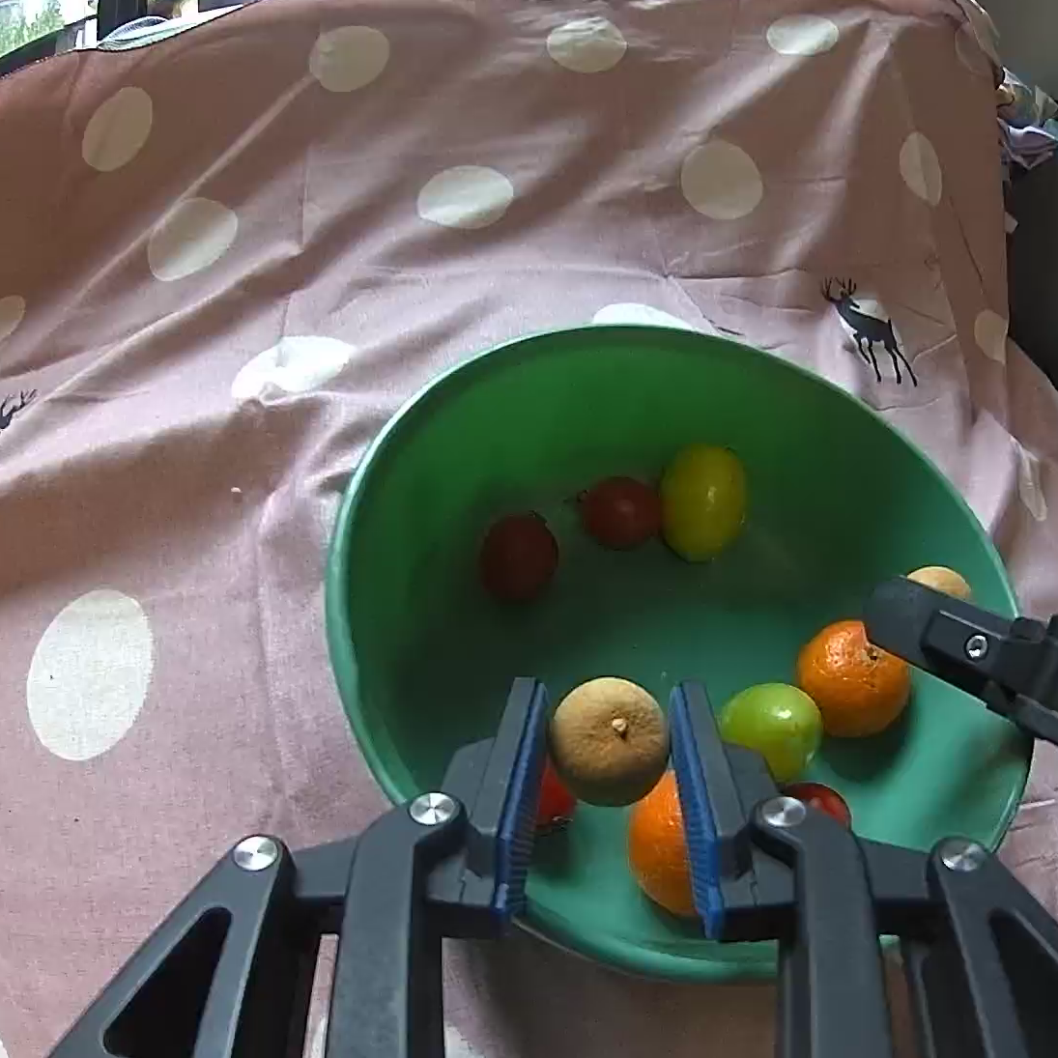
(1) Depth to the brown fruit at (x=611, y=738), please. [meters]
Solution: The camera is 0.117 m from the brown fruit at (x=611, y=738).
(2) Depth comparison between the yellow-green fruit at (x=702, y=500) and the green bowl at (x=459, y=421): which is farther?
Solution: The yellow-green fruit, by depth.
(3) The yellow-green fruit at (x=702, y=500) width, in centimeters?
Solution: Close to 3.4 cm.
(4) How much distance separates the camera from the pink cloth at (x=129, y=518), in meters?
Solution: Maybe 0.182 m.
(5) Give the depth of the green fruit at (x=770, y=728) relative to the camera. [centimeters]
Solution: Approximately 16.4 cm.
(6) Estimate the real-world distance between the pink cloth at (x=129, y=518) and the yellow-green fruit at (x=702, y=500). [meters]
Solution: Looks like 0.236 m.
